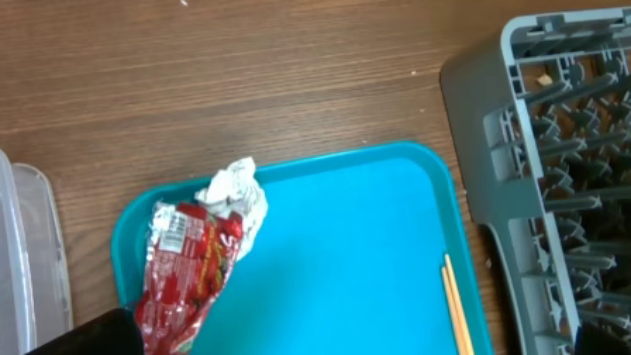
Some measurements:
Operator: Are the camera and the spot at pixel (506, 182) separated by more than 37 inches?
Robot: No.
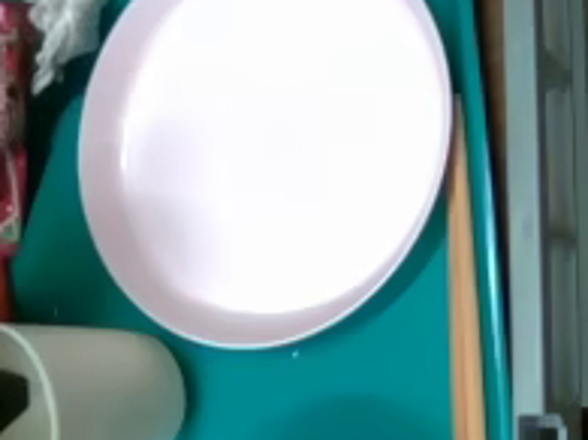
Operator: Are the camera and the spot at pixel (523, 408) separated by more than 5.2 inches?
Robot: Yes.
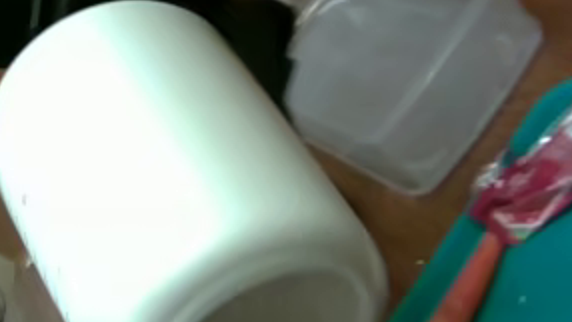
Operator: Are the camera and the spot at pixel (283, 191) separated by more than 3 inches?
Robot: Yes.
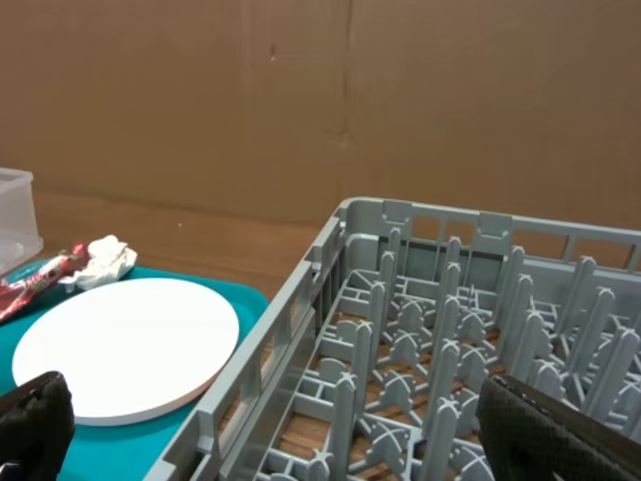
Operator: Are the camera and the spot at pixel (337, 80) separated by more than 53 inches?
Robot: No.
